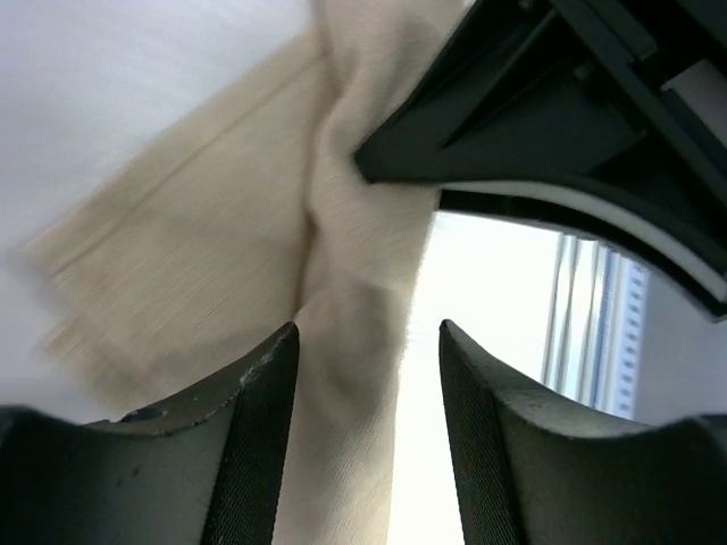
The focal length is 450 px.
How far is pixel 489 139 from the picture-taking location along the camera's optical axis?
13.1 cm

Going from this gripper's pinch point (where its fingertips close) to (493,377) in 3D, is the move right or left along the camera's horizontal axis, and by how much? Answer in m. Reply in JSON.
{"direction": "right", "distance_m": 0.029}

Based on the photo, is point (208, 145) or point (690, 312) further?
point (690, 312)

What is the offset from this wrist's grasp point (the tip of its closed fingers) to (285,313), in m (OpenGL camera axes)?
(-0.030, 0.004, -0.018)

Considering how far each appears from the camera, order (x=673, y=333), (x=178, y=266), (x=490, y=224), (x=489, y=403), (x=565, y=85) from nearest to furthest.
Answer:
(x=489, y=403)
(x=565, y=85)
(x=178, y=266)
(x=490, y=224)
(x=673, y=333)

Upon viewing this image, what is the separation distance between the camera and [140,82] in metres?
0.135

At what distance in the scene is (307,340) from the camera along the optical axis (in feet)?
0.519

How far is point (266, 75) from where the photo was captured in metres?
0.160

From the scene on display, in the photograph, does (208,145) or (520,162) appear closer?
(520,162)

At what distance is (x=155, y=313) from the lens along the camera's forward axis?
0.139 metres

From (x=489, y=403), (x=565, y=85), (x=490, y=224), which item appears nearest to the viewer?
(x=489, y=403)

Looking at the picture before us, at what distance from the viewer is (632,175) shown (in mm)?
104

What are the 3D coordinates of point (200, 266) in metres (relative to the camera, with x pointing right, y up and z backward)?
(-0.056, 0.003, -0.147)

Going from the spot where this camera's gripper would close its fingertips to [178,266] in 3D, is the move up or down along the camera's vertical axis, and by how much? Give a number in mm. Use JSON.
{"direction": "up", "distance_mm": 21}

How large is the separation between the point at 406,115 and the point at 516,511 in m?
0.124

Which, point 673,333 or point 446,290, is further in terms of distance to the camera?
point 673,333

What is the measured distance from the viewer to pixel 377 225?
155 mm

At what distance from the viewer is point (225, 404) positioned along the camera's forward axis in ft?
0.268

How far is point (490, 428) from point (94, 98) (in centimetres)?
13.8

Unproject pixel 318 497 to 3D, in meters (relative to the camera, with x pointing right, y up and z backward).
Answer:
(-0.019, -0.082, -0.163)

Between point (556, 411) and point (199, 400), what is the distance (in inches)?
2.60

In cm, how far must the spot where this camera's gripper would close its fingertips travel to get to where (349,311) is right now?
0.8

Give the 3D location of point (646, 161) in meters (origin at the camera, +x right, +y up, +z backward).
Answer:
(0.065, 0.026, -0.103)

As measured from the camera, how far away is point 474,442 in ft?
0.316

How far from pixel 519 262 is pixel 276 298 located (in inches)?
6.14

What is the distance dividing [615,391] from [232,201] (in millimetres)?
314

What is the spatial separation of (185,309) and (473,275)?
0.479 ft
